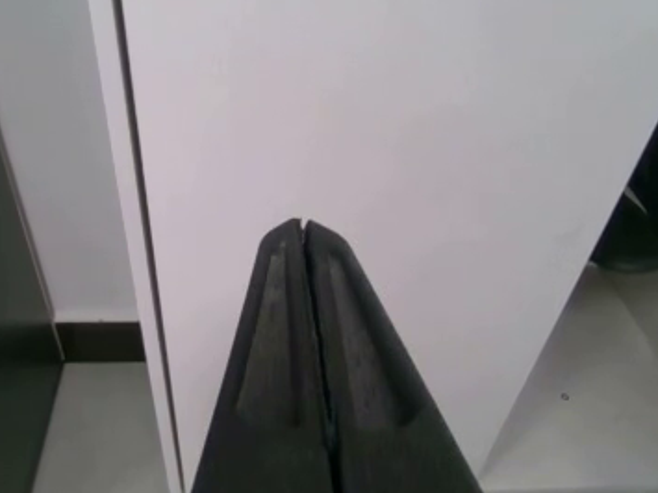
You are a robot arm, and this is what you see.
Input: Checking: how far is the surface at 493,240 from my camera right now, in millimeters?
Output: 346 millimeters
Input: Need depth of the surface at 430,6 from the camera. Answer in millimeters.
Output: 258 millimeters
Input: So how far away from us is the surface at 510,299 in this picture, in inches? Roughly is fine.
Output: 15 inches
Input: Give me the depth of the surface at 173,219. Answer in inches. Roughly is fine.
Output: 12 inches
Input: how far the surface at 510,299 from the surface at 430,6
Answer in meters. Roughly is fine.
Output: 0.19 meters
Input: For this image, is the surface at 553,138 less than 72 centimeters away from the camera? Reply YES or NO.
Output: YES
